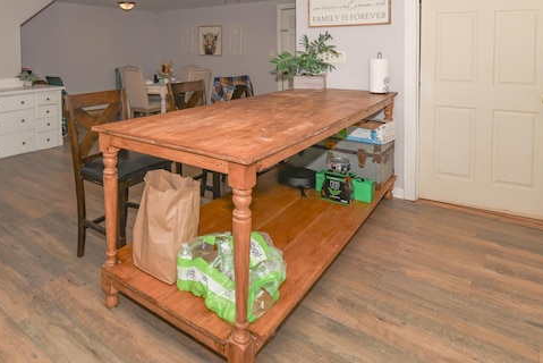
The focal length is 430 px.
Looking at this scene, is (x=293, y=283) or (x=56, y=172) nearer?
(x=293, y=283)

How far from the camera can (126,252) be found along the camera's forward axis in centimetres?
213

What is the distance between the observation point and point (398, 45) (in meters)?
3.34

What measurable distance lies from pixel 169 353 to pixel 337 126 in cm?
125

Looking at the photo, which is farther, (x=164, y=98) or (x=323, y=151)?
(x=164, y=98)

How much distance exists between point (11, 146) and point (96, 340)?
4.08 metres

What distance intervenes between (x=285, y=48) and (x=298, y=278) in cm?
547

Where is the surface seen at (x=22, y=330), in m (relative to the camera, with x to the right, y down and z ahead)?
(-1.08, 0.65, 1.85)

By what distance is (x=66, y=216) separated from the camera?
3.14 metres

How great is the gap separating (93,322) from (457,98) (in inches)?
113

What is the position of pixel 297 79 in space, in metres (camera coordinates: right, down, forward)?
(0.22, -0.86, 3.64)

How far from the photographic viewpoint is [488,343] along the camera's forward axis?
1873 millimetres

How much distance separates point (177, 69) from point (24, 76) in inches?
130

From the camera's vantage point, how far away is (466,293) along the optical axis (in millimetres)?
2248

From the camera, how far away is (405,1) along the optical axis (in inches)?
128

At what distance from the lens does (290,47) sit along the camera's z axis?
674cm

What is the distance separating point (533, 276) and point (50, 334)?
2428 millimetres

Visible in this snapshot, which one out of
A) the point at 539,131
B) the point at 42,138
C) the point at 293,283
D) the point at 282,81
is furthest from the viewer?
the point at 282,81

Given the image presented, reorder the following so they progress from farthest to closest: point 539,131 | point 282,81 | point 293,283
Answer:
point 282,81 > point 539,131 > point 293,283

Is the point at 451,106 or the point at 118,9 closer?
the point at 451,106

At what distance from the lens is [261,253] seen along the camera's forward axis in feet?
6.01

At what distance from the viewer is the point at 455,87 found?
3284 millimetres

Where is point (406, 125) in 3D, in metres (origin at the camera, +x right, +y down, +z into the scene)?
(1.06, -0.45, 3.44)
